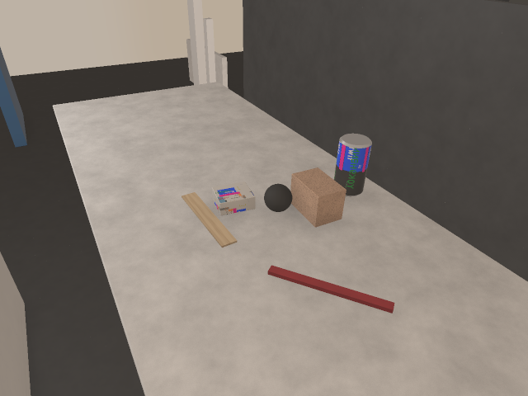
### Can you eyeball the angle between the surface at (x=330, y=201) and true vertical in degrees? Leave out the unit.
0

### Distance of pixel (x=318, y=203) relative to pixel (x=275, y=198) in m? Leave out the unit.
0.086

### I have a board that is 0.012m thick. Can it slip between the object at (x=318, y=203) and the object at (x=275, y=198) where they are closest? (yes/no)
No

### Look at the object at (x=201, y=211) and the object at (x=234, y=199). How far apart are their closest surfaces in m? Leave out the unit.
0.010

